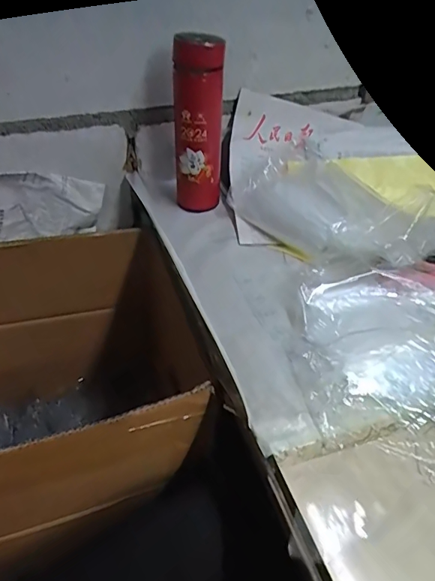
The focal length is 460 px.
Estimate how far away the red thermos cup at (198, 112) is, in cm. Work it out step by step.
Edge pixels: (200, 33), (193, 212)
Physical span ~ 25.0 cm
Span in pixels = sqrt((200 - 193)**2 + (212 - 33)**2) = 179 px
Depth = focal length * physical span / span in pixels = 460 * 25.0 / 179 = 64.2 cm
